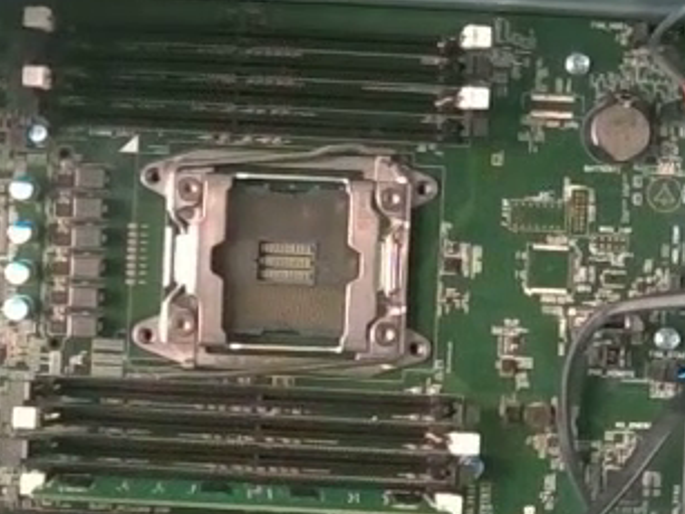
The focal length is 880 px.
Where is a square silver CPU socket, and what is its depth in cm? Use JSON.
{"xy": [286, 242], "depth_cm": 30.7}
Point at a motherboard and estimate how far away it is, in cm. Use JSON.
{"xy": [242, 275], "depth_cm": 30.7}
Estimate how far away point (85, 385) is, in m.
0.307
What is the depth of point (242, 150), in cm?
30.9
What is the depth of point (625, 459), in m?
0.299
